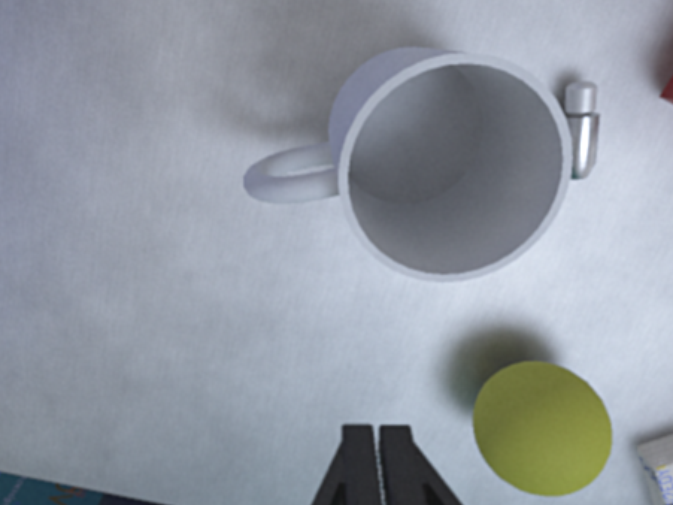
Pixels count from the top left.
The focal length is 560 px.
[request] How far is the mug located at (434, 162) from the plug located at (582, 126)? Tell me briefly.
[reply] It comes to 6.6 centimetres.
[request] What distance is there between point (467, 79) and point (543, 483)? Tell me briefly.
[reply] I'd say 19.1 centimetres.
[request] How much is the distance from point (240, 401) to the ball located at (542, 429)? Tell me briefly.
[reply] Looks like 16.1 centimetres.
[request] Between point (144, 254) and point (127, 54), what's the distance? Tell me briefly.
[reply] I'd say 9.8 centimetres.
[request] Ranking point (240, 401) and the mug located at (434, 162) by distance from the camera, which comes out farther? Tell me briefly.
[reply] Probably point (240, 401).
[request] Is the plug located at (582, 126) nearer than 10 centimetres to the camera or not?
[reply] No
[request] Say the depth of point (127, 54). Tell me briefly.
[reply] The depth is 25.2 centimetres.
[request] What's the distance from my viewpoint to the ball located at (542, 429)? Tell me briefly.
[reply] Estimated at 26.5 centimetres.
